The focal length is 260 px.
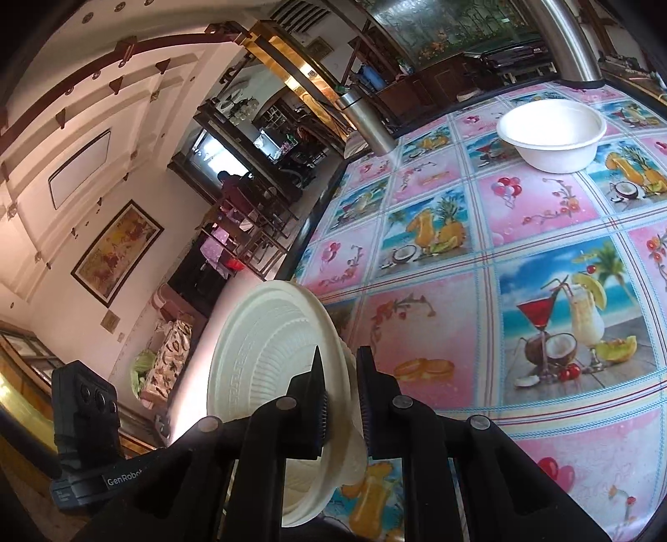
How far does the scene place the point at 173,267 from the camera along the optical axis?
12.754 feet

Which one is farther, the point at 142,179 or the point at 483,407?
the point at 142,179

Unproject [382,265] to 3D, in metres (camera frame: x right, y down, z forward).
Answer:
(0.052, -0.026, 0.314)

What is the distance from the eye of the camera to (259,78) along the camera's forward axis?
4083mm

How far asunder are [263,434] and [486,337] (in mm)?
172

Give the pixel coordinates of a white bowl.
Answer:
(550, 134)

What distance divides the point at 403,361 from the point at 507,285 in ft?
0.361

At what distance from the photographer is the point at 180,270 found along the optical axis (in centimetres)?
366.6

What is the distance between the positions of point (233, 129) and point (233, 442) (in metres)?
4.706

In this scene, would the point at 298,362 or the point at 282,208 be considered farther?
the point at 282,208

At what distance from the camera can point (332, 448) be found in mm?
81

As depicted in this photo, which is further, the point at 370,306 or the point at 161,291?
the point at 161,291

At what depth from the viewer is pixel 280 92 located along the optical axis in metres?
4.562

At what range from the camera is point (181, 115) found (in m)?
2.978

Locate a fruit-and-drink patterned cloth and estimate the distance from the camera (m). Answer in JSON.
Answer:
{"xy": [480, 292], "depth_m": 0.198}

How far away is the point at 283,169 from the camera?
14.908ft

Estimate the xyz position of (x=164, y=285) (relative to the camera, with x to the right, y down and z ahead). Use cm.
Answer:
(-256.6, -1.2, 310.5)

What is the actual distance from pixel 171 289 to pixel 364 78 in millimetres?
3832

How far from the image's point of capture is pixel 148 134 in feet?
9.329
